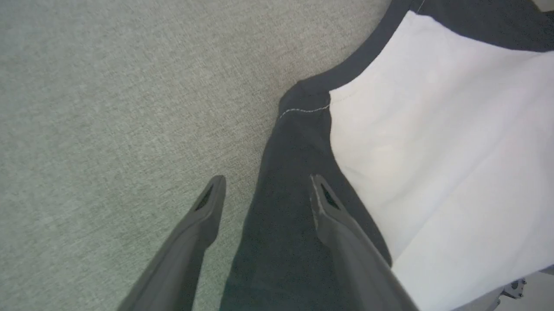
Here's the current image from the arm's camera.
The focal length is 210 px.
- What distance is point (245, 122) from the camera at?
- 13.1 cm
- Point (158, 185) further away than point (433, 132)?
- no
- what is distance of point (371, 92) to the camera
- 14.3 cm
